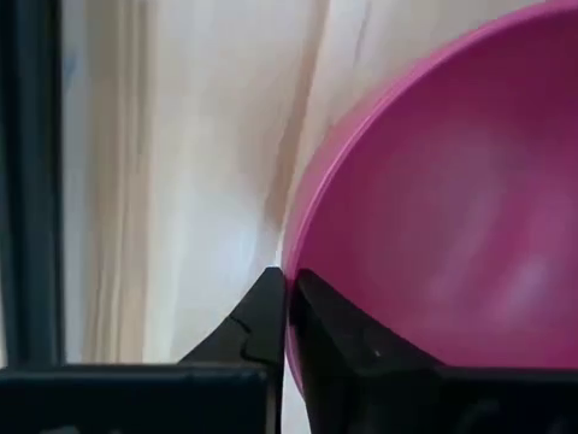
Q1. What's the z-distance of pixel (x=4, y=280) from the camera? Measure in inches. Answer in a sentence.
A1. The distance from the camera to pixel (x=4, y=280) is 6.2 in.

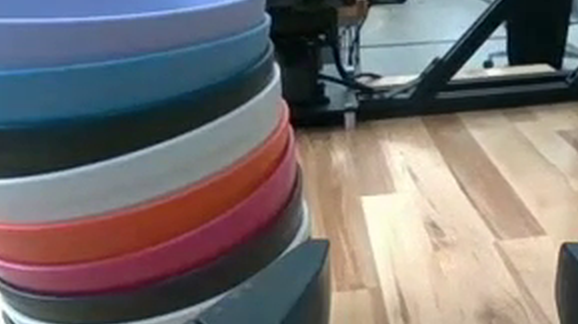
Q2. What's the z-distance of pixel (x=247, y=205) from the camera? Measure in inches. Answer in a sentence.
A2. The distance from the camera to pixel (x=247, y=205) is 11.0 in.

